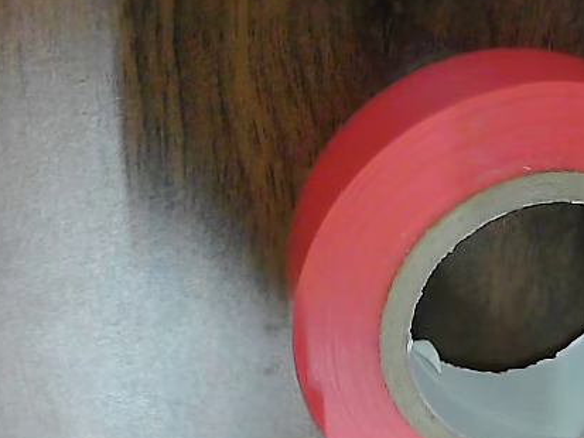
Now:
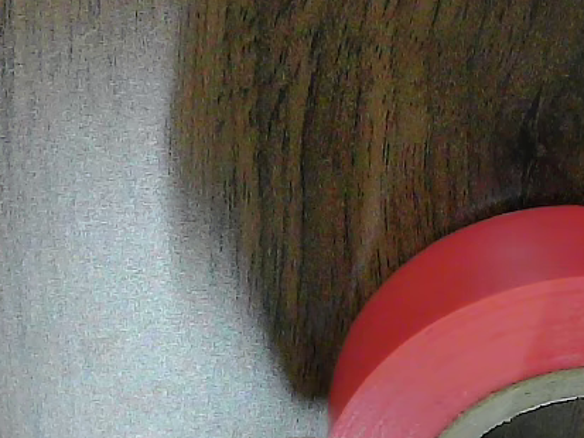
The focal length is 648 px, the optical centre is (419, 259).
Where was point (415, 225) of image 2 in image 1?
[287, 91]
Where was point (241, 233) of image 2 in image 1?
[127, 123]
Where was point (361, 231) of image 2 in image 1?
[237, 103]
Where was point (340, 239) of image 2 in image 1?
[218, 114]
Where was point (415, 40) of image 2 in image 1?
out of view
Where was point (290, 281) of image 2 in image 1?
[177, 164]
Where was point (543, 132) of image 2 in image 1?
out of view
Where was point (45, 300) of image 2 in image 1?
out of view
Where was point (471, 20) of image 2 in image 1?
out of view
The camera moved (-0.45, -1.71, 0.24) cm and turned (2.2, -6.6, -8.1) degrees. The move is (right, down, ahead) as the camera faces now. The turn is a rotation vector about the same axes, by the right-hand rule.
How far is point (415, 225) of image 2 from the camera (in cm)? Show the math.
In image 1: (287, 91)
Lens distortion: too large to triangulate
Depth by eye: about 8.6 cm
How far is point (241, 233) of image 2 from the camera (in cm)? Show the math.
In image 1: (127, 123)
Lens distortion: too large to triangulate
Depth by eye: about 8.4 cm
